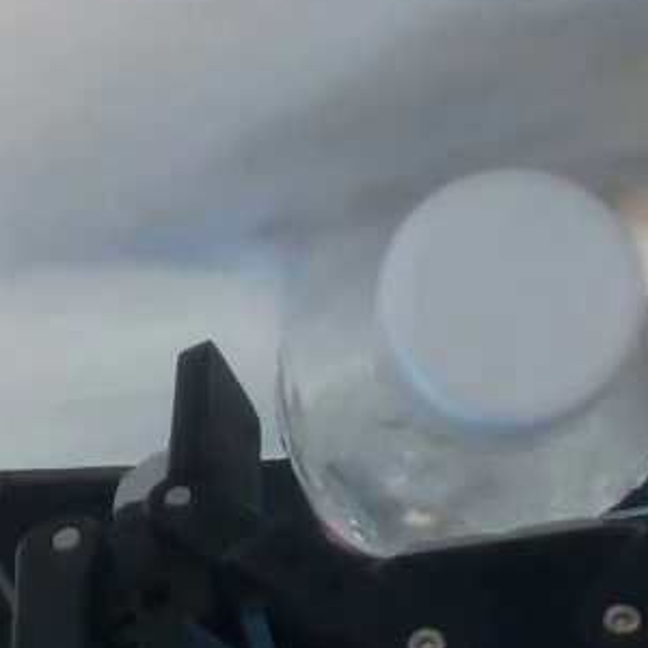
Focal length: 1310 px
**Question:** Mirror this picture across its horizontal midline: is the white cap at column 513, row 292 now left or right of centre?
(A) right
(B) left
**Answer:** A

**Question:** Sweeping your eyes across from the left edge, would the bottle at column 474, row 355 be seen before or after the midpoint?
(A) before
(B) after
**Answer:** B

